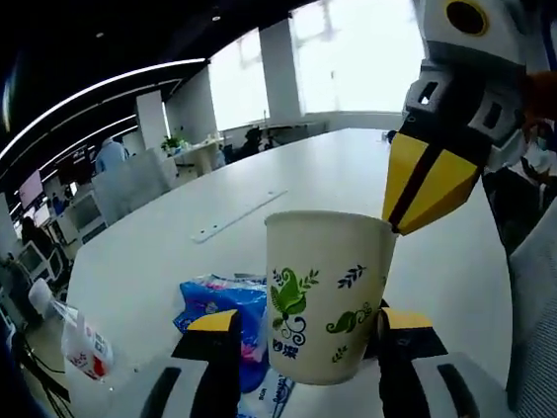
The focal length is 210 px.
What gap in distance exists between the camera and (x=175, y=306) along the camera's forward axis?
0.275 metres

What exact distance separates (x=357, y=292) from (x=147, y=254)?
510mm

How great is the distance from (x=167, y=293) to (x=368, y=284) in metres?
0.343

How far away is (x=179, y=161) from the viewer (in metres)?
5.188

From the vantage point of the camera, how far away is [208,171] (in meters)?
3.813

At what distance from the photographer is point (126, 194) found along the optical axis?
0.943 meters

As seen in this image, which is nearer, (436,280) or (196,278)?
(436,280)

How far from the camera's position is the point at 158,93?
4384 millimetres

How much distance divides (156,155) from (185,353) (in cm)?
128.8

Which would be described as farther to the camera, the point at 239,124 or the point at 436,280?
the point at 239,124

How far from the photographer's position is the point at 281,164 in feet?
2.907

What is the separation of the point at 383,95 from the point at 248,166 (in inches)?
78.36

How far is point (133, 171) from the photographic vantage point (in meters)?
0.976

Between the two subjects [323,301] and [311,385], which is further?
[311,385]

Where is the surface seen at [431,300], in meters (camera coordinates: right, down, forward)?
(0.192, 0.115, 0.194)

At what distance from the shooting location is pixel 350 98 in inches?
88.60

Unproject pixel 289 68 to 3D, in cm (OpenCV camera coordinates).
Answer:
(10.5, -203.6, 253.5)

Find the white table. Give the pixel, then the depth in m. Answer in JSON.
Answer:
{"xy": [361, 179], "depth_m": 0.592}
